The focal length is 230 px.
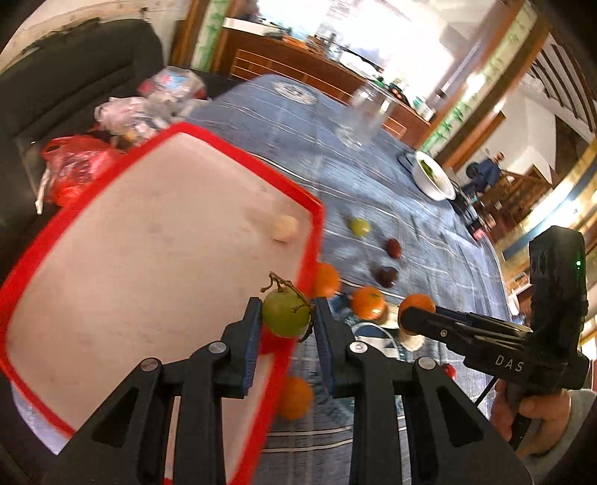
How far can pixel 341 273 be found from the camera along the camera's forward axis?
9.61 inches

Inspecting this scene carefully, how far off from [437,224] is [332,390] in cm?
48.0

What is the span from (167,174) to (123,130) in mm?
571

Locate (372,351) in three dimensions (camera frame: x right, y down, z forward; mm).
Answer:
(31, 39, 74)

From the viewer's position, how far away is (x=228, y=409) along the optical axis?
0.127 meters

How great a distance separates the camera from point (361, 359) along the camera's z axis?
7.1 centimetres

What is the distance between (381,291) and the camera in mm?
261

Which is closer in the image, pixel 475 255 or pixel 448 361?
pixel 448 361

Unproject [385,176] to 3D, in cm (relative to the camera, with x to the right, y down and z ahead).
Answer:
(21.2, -14.6, 44.6)

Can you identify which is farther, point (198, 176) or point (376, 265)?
point (376, 265)

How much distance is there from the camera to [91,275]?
0.419 ft

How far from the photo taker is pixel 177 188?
206mm

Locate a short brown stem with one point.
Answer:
(278, 281)

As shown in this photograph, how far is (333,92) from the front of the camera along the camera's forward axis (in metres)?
0.932

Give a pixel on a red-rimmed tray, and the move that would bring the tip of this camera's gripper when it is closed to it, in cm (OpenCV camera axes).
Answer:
(313, 209), offset (3.2, -7.6, 13.4)

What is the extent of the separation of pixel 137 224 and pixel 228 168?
12.4cm

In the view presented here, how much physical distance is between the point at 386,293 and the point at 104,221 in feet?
1.028

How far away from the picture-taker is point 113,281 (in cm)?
13.6

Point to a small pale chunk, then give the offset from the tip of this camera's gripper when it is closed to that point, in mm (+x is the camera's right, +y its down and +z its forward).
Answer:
[284, 228], offset (-2, -50, 89)

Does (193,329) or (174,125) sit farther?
(174,125)
